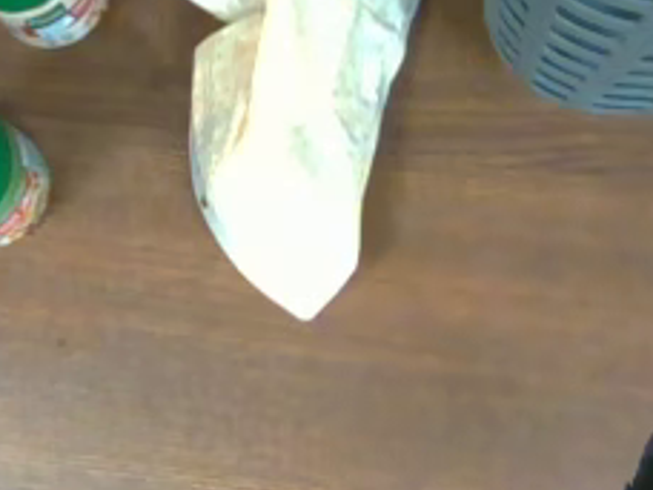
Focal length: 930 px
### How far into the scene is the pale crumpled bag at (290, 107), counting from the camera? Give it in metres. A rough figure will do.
~0.43 m

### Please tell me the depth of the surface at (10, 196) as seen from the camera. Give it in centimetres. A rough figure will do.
~43 cm

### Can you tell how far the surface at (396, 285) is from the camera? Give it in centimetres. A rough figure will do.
~47 cm

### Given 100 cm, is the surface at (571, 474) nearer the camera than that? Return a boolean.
True

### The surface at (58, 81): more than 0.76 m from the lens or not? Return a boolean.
False

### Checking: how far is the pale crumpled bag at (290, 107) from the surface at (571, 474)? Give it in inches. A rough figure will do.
~8 in

